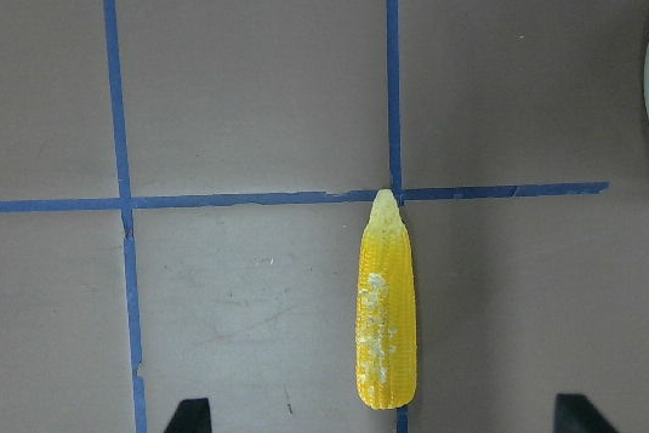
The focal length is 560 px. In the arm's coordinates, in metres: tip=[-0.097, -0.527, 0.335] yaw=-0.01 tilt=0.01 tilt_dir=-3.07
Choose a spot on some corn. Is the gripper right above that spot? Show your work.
Corn: at (386, 334)
Where the gripper would land: (352, 232)
Error right in the image: about 0.028 m
Error up in the image: about -0.083 m
Image right, in the arm's axes = (cos(yaw), sin(yaw)) = (cos(-0.01), sin(-0.01)) = (1.000, -0.010)
Image up, in the arm's axes = (-sin(yaw), cos(yaw)) = (0.010, 1.000)
Move = error right * image right + error up * image up = 0.028 * (1.000, -0.010) + (-0.083) * (0.010, 1.000) = (0.027, -0.083) m
Goal = tip + move = (-0.097, -0.527) + (0.027, -0.083) = (-0.070, -0.610) m
Length of the move = sqrt(0.027^2 + (-0.083)^2) = 0.087 m
Lined up (within 0.02 m)? 0.087 >= 0.02, so no
